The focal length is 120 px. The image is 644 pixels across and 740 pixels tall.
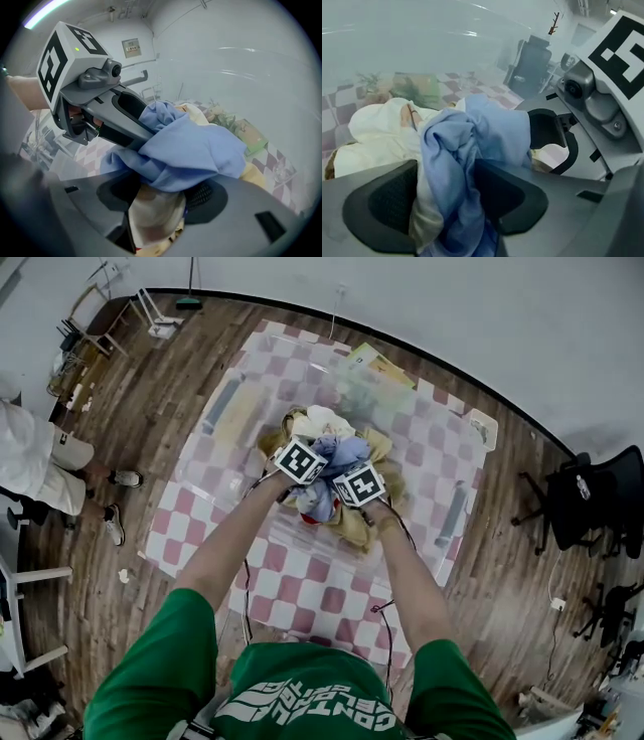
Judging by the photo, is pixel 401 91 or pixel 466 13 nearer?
pixel 401 91

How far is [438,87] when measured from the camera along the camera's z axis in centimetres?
43.6

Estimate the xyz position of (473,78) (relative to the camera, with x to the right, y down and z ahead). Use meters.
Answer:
(-0.040, -0.251, 0.597)

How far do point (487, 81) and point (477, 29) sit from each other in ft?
0.938

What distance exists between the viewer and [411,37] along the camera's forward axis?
1.119 feet

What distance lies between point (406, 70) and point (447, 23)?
281mm

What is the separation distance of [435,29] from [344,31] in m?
0.363

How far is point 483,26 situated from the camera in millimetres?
529

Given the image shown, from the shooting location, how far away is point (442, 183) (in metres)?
0.078

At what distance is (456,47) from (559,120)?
0.574 m

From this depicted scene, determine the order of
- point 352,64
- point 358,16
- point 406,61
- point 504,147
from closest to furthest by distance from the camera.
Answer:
point 504,147 → point 358,16 → point 352,64 → point 406,61

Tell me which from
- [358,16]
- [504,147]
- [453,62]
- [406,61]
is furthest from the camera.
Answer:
[453,62]

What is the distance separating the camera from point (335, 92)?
8.57 inches

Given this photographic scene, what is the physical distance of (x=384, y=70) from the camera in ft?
1.134

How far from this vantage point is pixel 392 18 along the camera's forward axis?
24.5cm

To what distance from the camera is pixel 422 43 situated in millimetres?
385

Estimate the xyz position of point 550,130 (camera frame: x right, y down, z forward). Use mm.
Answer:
(78, 4, 145)

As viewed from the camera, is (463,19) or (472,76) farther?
(472,76)

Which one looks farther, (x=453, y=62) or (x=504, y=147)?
(x=453, y=62)

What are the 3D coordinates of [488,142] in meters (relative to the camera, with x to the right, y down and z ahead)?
(0.005, 0.011, 0.105)

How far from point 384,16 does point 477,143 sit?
0.515 m

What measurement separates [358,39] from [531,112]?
54.4cm

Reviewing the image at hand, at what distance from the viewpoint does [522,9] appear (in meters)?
0.634
